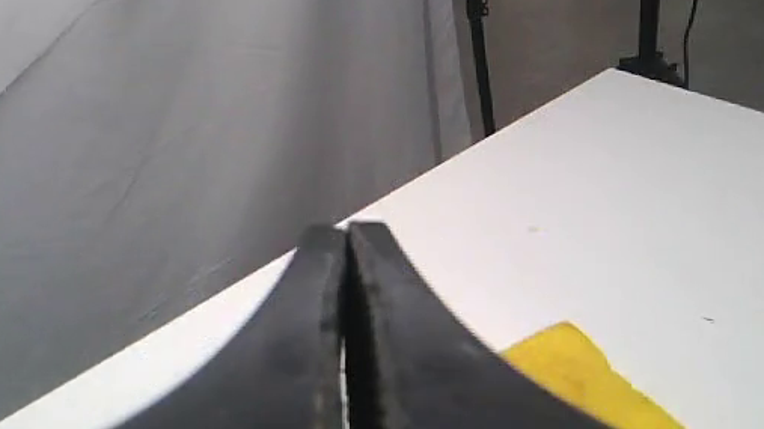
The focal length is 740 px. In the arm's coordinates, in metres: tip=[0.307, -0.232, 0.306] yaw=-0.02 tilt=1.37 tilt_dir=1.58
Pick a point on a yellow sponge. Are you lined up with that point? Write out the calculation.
Yellow sponge: at (614, 405)
Spot straight below the gripper: below the picture
Offset right in the picture ≈ 0.122 m
Offset up in the picture ≈ 0.188 m
Picture right, in the arm's axes = (cos(yaw), sin(yaw)) = (cos(-0.02), sin(-0.02)) = (1.000, -0.020)
Picture up, in the arm's axes = (-sin(yaw), cos(yaw)) = (0.020, 1.000)
Move = offset right * picture right + offset up * picture up = 0.122 * (1.000, -0.020) + 0.188 * (0.020, 1.000) = (0.126, 0.186) m
New position = tip + move = (0.307, -0.232) + (0.126, 0.186) = (0.433, -0.046) m
Distance to move = sqrt(0.126^2 + 0.186^2) = 0.225 m
Lined up (within 0.02 m)? 0.225 >= 0.02, so no
